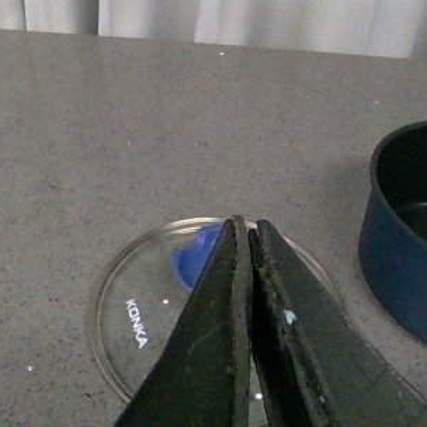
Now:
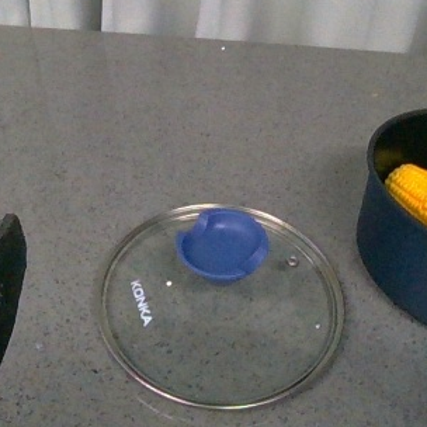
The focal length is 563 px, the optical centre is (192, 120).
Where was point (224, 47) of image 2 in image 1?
[222, 52]
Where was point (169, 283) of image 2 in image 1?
[165, 300]
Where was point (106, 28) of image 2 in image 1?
[102, 32]
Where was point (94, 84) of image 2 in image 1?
[90, 91]
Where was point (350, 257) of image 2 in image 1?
[351, 273]
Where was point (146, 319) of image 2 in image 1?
[142, 341]
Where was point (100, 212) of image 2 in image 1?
[95, 226]
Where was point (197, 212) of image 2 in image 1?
[195, 226]
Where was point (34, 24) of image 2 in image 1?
[29, 28]
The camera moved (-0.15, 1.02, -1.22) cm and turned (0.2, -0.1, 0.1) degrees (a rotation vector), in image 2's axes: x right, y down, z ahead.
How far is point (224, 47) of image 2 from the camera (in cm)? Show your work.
Same point in image 1: (222, 52)
Lens distortion: small
With the camera's turn undone = (222, 52) rotated by (-0.2, 0.1, -0.1) degrees = (223, 54)
Disparity in y = 54 − 47 = 7 px, too small to triangulate
Depth by eye ≈ 74.5 cm
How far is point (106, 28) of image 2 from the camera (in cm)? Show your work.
Same point in image 1: (102, 32)
Lens distortion: small
With the camera's turn undone = (102, 32) rotated by (-0.2, 0.1, -0.1) degrees = (103, 34)
Disparity in y = 34 − 28 = 6 px, too small to triangulate
Depth by eye ≈ 75.7 cm
